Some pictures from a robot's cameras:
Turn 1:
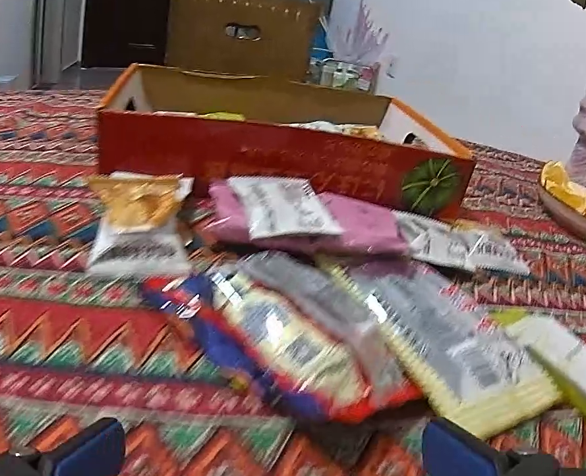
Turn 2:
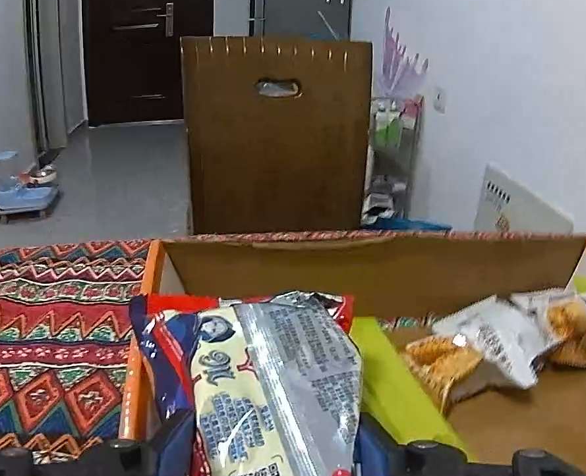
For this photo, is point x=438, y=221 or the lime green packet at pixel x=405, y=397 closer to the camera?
The lime green packet at pixel x=405, y=397.
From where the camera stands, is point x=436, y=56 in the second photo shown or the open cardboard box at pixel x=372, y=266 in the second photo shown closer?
The open cardboard box at pixel x=372, y=266 in the second photo shown.
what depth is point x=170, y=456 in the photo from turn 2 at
Around 102 millimeters.
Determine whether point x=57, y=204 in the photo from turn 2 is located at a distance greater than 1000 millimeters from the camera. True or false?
True.
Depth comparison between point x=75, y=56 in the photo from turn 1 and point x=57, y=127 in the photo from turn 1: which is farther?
Point x=75, y=56 in the photo from turn 1.
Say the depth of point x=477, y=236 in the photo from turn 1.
Around 403 millimeters.
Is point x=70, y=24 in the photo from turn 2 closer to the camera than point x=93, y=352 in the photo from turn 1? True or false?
False.
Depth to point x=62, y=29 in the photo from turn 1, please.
Around 3645 millimeters.
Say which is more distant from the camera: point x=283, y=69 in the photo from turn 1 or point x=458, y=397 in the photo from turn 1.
Point x=283, y=69 in the photo from turn 1.
